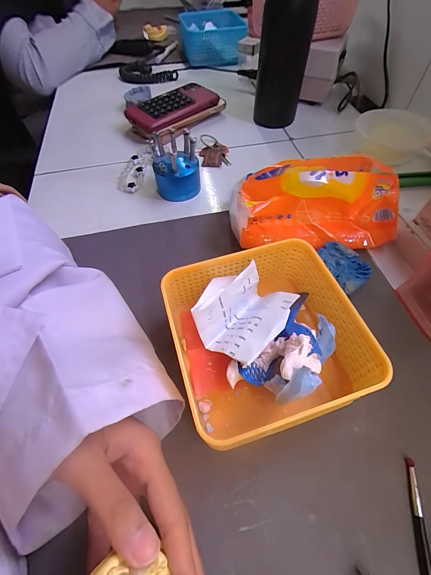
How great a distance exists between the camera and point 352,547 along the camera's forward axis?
0.17 m

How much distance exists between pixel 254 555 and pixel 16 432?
163 millimetres

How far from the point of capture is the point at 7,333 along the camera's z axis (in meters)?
0.18

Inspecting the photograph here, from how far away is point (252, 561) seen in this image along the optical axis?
0.564 feet

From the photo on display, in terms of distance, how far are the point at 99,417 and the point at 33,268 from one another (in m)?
0.13

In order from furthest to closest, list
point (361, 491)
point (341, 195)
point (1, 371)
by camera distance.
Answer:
point (341, 195)
point (361, 491)
point (1, 371)

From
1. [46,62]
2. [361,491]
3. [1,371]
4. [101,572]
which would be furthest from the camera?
[46,62]

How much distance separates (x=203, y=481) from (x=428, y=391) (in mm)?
198

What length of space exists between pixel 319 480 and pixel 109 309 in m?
0.21

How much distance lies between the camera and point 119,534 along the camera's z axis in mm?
131

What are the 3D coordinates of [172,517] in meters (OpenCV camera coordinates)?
(-0.023, 0.125, 0.150)

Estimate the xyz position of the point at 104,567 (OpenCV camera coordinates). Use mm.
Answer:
(-51, 129, 126)

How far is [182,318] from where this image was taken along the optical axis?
0.842ft

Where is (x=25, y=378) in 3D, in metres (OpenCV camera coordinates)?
(-0.116, 0.056, 0.168)

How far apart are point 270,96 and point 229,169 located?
0.15m

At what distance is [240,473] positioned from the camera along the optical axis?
19.8 cm

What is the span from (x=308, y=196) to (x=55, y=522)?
333 mm

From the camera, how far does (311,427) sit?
21.3 centimetres

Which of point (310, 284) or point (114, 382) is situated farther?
point (310, 284)

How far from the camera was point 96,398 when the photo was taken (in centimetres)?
15.8

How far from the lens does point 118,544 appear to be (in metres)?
0.13

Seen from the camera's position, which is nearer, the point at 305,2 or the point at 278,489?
the point at 278,489

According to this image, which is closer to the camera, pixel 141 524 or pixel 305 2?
pixel 141 524
